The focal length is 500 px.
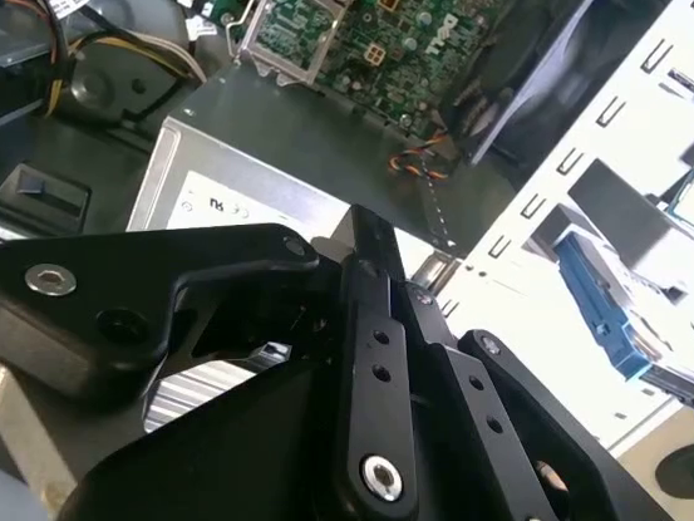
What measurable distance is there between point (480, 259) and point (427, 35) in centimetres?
17.2

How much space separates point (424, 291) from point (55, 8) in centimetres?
28.4

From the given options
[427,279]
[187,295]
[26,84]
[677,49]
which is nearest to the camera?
[187,295]

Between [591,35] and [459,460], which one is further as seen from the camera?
[591,35]

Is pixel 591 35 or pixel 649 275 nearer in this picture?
pixel 591 35

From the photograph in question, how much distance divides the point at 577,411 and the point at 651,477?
1.809m

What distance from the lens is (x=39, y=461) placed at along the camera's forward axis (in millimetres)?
64

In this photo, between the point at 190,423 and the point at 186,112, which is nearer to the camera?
the point at 190,423

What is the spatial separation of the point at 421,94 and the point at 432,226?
12.7cm

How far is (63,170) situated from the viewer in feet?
0.966

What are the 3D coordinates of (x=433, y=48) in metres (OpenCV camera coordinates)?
(0.056, -0.137, 0.315)

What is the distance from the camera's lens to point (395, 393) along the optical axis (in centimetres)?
8.0

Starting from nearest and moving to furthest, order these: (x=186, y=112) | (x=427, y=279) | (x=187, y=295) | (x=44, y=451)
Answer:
(x=44, y=451) → (x=187, y=295) → (x=186, y=112) → (x=427, y=279)

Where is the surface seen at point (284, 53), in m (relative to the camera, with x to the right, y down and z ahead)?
(-0.040, -0.133, 0.316)

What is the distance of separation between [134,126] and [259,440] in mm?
341

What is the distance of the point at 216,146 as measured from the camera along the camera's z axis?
20.5 cm

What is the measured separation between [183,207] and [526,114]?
15.1 cm

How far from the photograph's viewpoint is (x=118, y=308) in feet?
0.238

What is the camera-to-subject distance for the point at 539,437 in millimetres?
96

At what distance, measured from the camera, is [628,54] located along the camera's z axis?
0.560ft

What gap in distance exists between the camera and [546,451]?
9.4cm

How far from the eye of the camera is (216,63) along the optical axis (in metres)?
0.330

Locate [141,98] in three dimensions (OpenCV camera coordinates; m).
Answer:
(-0.144, -0.114, 0.344)
